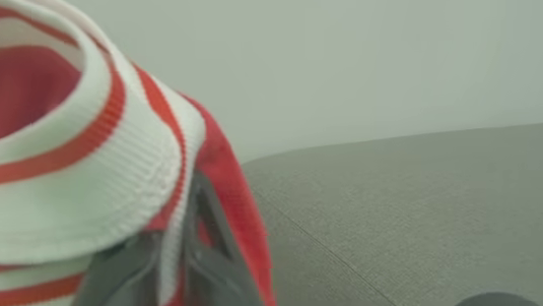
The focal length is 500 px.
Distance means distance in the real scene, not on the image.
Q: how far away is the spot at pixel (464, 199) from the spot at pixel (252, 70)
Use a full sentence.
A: The spot at pixel (252, 70) and the spot at pixel (464, 199) sit about 33.4 cm from each other.
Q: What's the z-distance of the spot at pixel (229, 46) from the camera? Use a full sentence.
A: Along the camera's viewing axis, the spot at pixel (229, 46) is 70.6 cm out.
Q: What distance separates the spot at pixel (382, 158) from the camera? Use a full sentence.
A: The image puts the spot at pixel (382, 158) at a depth of 80.9 cm.
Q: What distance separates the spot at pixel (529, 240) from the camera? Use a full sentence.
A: From where the picture was taken, the spot at pixel (529, 240) is about 64.2 cm away.
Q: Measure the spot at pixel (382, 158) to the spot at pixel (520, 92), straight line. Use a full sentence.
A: From the spot at pixel (382, 158) to the spot at pixel (520, 92) it is 63.4 cm.
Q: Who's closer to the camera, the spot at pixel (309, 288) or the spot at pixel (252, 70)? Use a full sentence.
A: Out of the spot at pixel (309, 288) and the spot at pixel (252, 70), closest to the camera is the spot at pixel (309, 288).
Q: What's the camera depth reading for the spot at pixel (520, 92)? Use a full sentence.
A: The estimated depth of the spot at pixel (520, 92) from the camera is 127.9 cm.
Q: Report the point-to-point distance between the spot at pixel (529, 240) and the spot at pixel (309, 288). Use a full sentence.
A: The distance separating the spot at pixel (529, 240) and the spot at pixel (309, 288) is roughly 26.8 cm.
